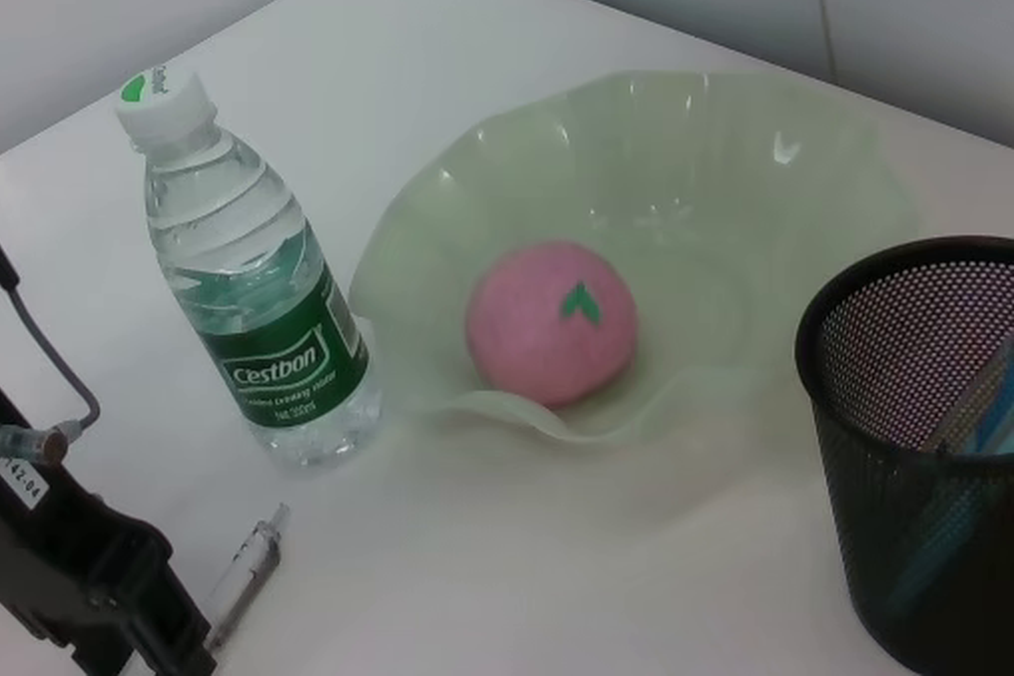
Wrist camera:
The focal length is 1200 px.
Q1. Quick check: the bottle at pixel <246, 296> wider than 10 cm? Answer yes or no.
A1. No.

